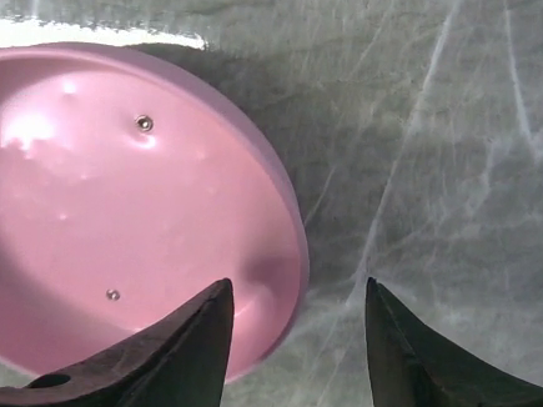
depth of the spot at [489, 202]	15.0 centimeters.
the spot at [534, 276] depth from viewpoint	15.6 centimeters.
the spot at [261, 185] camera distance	13.8 centimeters.
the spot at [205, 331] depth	11.6 centimeters.
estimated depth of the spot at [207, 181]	14.3 centimeters.
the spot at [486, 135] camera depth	14.4 centimeters.
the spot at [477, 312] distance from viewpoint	16.2 centimeters.
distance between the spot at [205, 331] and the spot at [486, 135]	9.9 centimeters.
